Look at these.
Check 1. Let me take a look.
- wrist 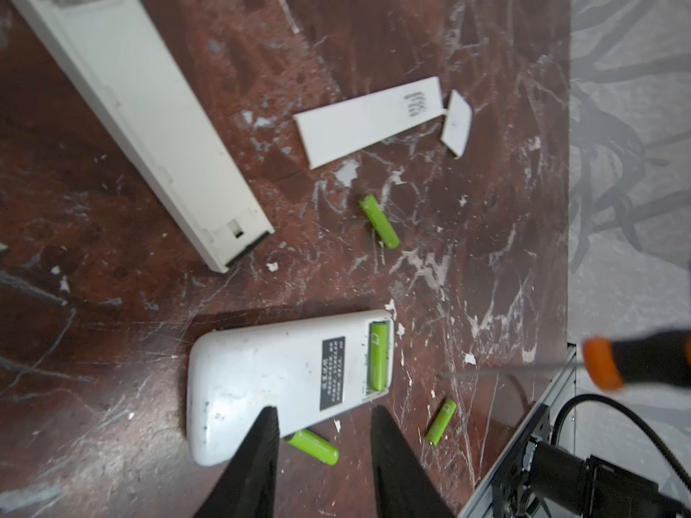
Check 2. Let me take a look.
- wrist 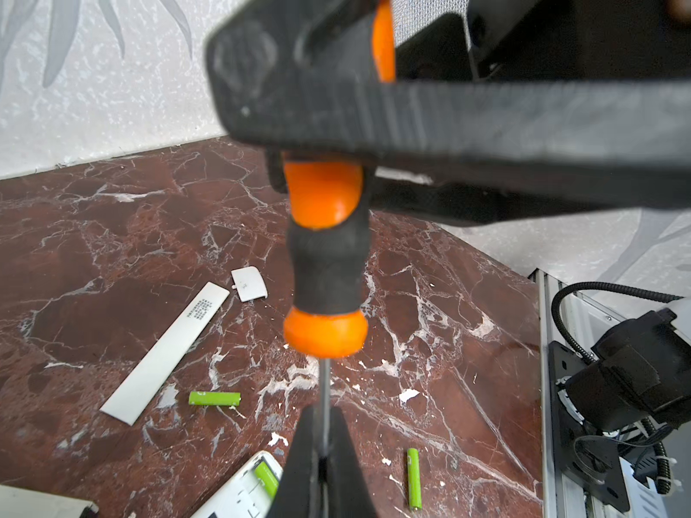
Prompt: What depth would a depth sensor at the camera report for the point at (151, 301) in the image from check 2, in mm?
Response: Roughly 303 millimetres.

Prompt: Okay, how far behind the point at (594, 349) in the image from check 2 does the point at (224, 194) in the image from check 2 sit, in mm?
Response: Roughly 128 millimetres.

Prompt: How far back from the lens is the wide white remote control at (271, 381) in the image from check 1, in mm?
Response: Roughly 142 millimetres.

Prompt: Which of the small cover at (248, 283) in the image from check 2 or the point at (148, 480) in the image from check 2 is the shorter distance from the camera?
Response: The point at (148, 480) in the image from check 2.

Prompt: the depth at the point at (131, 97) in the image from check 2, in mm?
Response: Roughly 470 millimetres.

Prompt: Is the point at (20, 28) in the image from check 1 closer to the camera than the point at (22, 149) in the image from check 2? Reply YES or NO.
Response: YES.

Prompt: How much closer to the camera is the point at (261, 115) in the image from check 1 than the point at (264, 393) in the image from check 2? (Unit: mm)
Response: 129 millimetres.

